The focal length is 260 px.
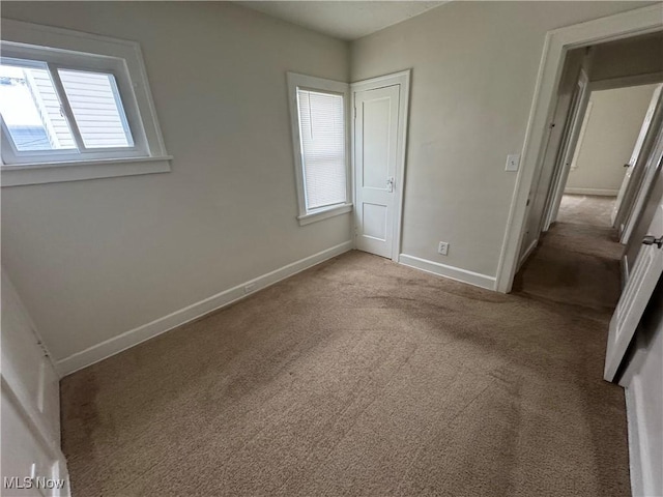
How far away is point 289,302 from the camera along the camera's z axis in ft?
8.34

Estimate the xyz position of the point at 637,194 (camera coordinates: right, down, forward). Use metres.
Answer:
(4.08, -0.72, 3.52)

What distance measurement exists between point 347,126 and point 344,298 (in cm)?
207

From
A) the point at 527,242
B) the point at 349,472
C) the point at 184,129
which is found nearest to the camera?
the point at 349,472

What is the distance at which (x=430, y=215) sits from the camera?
9.45 feet

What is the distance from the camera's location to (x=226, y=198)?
2.34 meters

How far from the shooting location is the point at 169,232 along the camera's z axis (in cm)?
208

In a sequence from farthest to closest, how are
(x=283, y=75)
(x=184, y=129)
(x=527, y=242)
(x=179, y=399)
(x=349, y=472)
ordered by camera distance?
(x=527, y=242), (x=283, y=75), (x=184, y=129), (x=179, y=399), (x=349, y=472)

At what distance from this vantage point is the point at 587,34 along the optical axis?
5.71 ft

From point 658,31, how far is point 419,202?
1845mm

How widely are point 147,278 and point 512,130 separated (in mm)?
3148

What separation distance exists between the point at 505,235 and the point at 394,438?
1998 millimetres

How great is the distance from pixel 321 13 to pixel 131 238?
7.91ft

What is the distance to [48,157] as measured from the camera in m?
1.56

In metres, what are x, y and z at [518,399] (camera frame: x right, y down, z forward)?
(1.07, 0.86, 1.51)

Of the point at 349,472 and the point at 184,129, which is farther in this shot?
the point at 184,129

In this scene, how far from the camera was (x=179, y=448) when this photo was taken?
1327mm

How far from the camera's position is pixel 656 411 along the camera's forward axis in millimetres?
1135

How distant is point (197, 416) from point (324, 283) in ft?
5.43

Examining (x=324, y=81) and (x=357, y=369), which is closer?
(x=357, y=369)

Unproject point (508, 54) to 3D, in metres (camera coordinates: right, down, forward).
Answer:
(1.37, -1.51, 2.05)

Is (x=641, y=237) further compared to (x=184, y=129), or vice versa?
(x=641, y=237)

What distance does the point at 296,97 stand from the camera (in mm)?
2586
